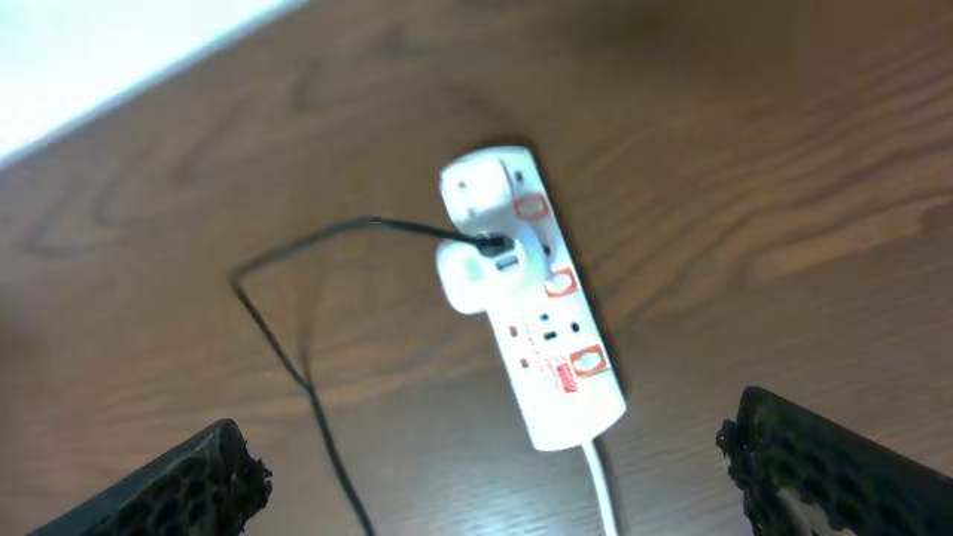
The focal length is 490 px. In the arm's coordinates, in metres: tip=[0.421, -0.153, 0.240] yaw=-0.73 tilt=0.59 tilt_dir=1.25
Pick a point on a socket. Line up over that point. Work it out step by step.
Socket: at (539, 335)
Going straight down, the gripper lands at: (563, 357)
Offset right in the picture ≈ -0.015 m
Offset up in the picture ≈ 0.014 m
Picture right, in the arm's axes = (cos(yaw), sin(yaw)) = (cos(-0.73), sin(-0.73)) = (0.745, -0.667)
Picture up, in the arm's axes = (-sin(yaw), cos(yaw)) = (0.667, 0.745)
Move = offset right * picture right + offset up * picture up = -0.015 * (0.745, -0.667) + 0.014 * (0.667, 0.745) = (-0.002, 0.020) m
Target = tip + move = (0.421, -0.153) + (-0.002, 0.020) = (0.419, -0.133) m
Length of the move = sqrt((-0.002)^2 + 0.020^2) = 0.02010 m
Lined up before moving (within 0.02 m)? 0.02010 >= 0.02, so no
